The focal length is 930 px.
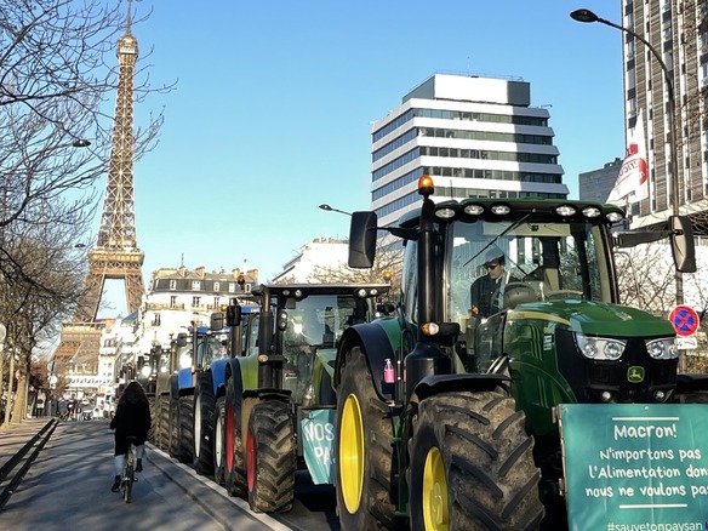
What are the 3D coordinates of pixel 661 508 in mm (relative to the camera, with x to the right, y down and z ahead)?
(1867, 1478, 5599)

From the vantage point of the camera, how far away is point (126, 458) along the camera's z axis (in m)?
14.0

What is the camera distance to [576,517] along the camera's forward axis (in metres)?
5.47

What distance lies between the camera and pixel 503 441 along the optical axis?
18.3 ft

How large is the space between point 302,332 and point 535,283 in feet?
21.2

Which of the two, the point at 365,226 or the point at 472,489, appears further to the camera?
the point at 365,226

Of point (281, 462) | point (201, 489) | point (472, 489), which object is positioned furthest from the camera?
point (201, 489)

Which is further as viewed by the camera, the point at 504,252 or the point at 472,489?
the point at 504,252

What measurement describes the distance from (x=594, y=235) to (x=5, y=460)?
1577 centimetres

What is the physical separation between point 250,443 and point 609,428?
7.06 m

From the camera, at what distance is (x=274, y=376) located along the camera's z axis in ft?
41.6

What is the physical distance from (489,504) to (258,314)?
9.11 metres

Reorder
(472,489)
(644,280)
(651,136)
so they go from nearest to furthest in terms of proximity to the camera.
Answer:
(472,489) → (644,280) → (651,136)

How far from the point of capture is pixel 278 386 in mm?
12667

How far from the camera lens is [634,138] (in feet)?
65.4

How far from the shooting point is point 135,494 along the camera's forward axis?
14.5 metres

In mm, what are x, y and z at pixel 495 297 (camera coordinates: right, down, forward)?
(1089, 248, 7158)

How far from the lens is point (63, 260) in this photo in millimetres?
34660

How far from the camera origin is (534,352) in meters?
6.34

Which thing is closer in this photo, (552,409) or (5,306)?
(552,409)

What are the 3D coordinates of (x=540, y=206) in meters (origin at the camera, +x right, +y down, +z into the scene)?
(1.45, -0.46, 7.21)

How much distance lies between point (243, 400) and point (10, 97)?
537cm

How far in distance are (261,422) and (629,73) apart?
66396 millimetres
